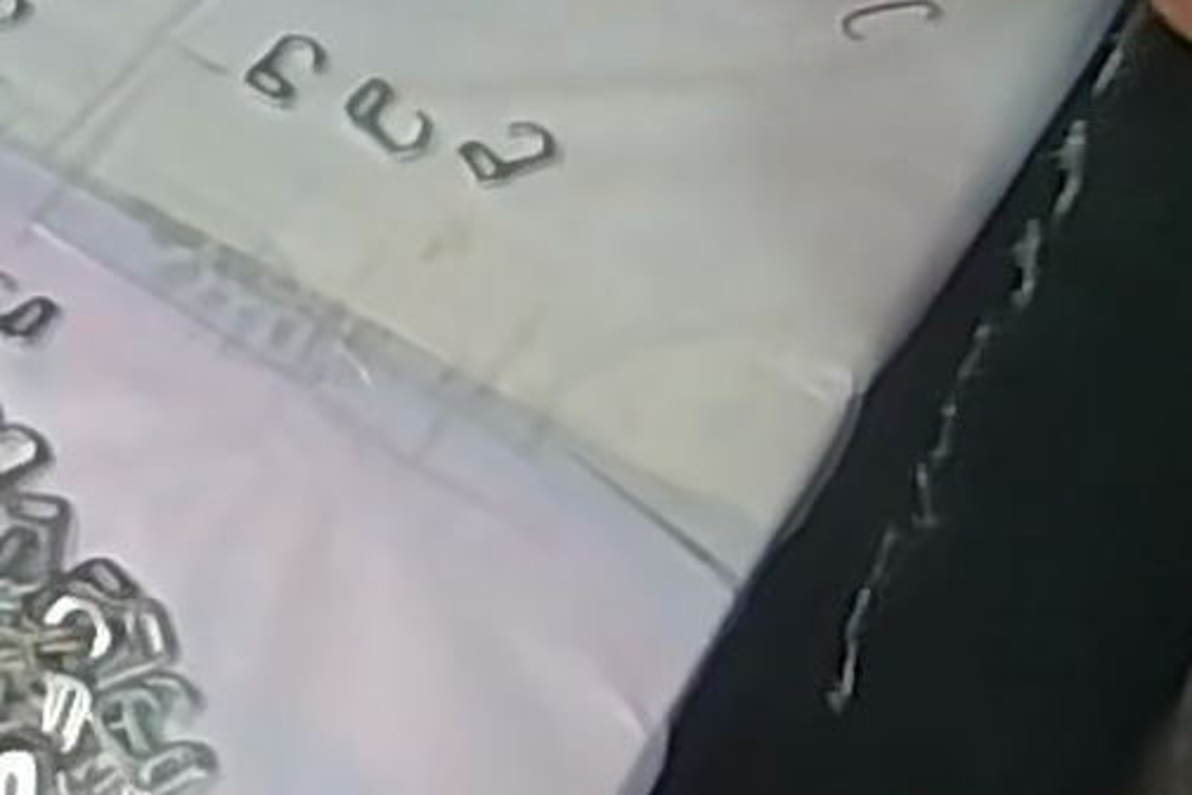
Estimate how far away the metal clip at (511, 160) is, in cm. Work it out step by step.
Opposite edges: (468, 169), (554, 135)
Physical span: about 3.0 cm
Span in pixels = sqrt((554 - 468)^2 + (169 - 135)^2) = 92 px
Focal length: about 1840 px
Distance from the camera = focal length * physical span / span in pixels = 1840 * 3.0 / 92 = 60.0 cm
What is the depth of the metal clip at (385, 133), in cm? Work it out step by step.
Opposite edges: (353, 90), (427, 149)
Physical span: about 3.1 cm
Span in pixels = sqrt((427 - 353)^2 + (149 - 90)^2) = 95 px
Distance from the camera = focal length * physical span / span in pixels = 1840 * 3.1 / 95 = 60.0 cm
